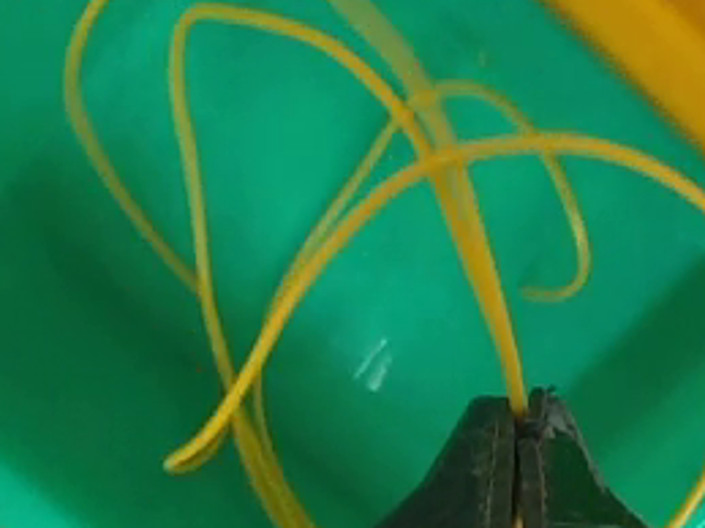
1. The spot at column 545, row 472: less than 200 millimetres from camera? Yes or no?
Yes.
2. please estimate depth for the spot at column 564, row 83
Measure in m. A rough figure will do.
0.15 metres.
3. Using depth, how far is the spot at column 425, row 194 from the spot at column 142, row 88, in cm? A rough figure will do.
7 centimetres.
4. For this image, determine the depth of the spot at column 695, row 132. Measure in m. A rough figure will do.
0.15 metres.
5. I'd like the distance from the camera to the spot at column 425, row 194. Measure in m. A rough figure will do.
0.24 metres.
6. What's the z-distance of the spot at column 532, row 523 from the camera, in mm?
97 millimetres.
